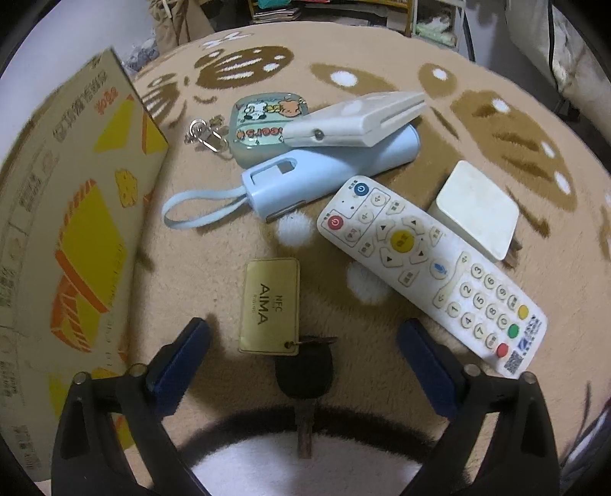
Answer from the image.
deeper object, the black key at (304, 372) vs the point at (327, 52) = The point at (327, 52)
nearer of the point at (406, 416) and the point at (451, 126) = The point at (406, 416)
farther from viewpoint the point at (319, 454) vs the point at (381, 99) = The point at (381, 99)
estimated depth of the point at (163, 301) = 4.8 inches
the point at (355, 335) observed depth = 4.2 inches
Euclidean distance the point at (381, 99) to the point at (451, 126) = 3.1 inches
